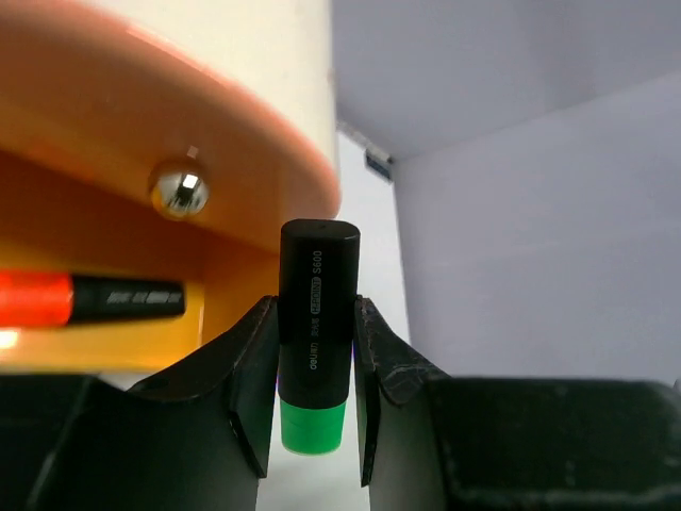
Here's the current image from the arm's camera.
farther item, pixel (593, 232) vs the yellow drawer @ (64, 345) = pixel (593, 232)
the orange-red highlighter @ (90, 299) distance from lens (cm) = 21.7
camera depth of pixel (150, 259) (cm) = 26.0
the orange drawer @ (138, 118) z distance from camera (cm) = 13.3
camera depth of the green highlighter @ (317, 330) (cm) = 13.3
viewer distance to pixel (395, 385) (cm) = 7.2
